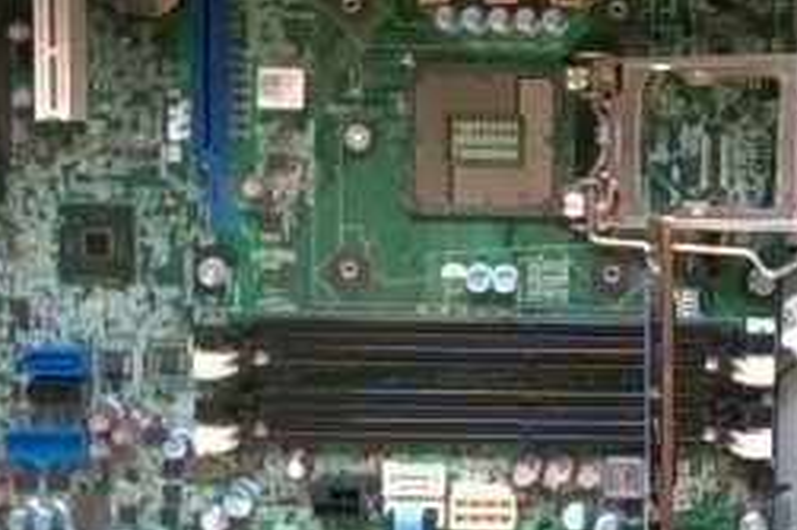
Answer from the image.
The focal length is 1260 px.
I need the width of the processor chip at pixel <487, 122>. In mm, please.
40
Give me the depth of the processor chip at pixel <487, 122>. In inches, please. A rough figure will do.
14
